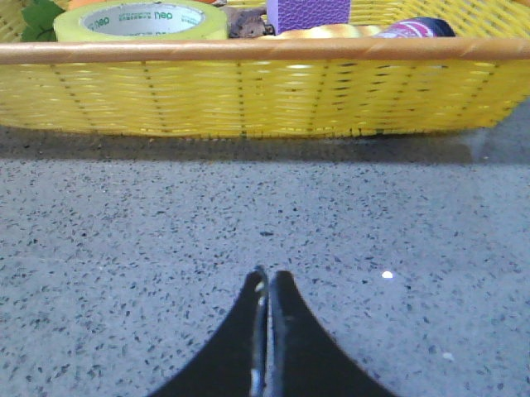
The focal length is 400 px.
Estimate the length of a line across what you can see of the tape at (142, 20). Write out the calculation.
Real span ≈ 11.0 cm
Edges: (53, 21), (227, 19)
Span in the image = √((227 − 53)² + (21 − 19)²) = 174 px
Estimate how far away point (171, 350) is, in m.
0.144
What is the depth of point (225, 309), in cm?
15.8
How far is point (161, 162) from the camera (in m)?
0.237
